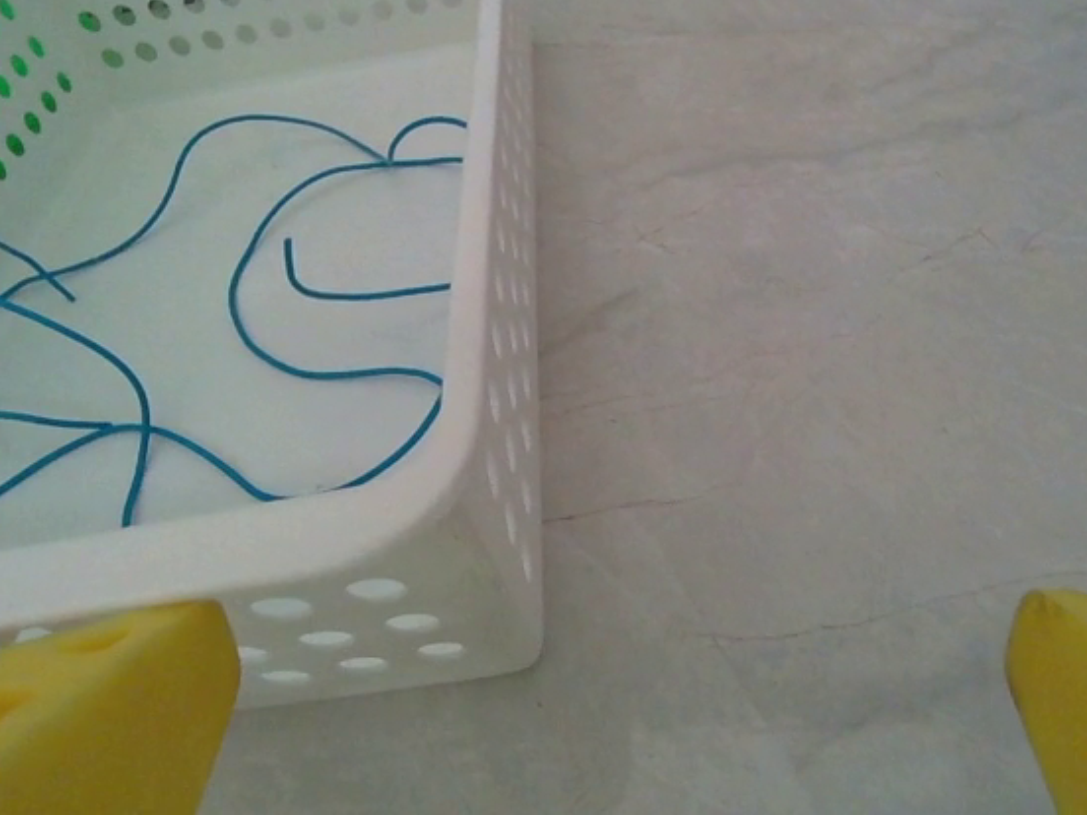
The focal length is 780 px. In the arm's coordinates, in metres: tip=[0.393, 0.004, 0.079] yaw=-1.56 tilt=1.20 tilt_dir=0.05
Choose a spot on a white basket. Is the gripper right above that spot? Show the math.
White basket: at (361, 564)
Spot straight below the gripper: (661, 781)
Gap right in the image ≈ -0.027 m
Gap up in the image ≈ 0.003 m
Image right, in the arm's axes = (cos(yaw), sin(yaw)) = (cos(-1.56), sin(-1.56)) = (0.011, -1.000)
Image up, in the arm's axes = (-sin(yaw), cos(yaw)) = (1.000, 0.011)
Move = gap right × image right + gap up × image up = -0.027 × (0.011, -1.000) + 0.003 × (1.000, 0.011) = (0.003, 0.027) m
Goal = tip + move = (0.393, 0.004) + (0.003, 0.027) = (0.396, 0.031) m
Distance to move = √(0.003² + 0.027²) = 0.027 m
Lined up (within 0.02 m)? 0.027 ≥ 0.02, so no
